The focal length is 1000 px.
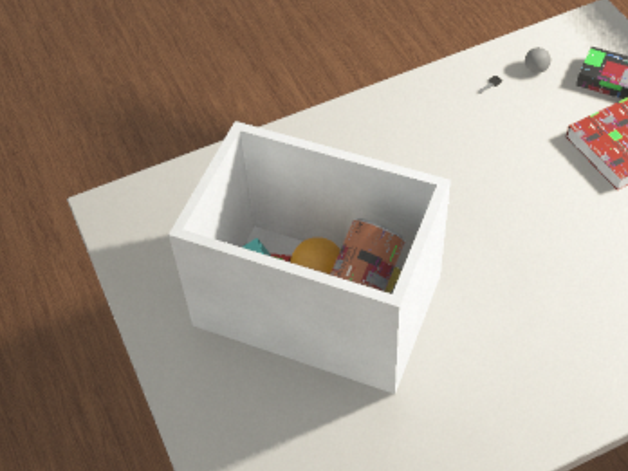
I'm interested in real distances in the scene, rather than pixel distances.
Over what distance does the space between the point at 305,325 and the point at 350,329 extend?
68 millimetres

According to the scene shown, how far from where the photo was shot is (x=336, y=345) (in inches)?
50.96

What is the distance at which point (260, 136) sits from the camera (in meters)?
1.322

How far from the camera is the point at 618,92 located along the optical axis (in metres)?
1.622

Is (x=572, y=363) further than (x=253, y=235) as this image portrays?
No

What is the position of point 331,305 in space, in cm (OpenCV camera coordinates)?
(2.1, 8.5, 121.9)

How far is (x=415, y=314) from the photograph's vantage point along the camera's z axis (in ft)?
4.312

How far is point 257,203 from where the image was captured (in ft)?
4.766

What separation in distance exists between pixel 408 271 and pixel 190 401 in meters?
0.366

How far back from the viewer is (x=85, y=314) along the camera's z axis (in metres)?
2.537

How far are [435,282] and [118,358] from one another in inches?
49.33

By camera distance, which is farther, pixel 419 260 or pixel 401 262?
pixel 401 262

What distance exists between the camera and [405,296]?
1.180m

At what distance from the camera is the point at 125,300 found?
1442mm

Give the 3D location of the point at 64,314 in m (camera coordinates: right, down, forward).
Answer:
(-0.635, 0.202, 2.539)

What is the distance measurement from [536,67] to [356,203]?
0.480 metres
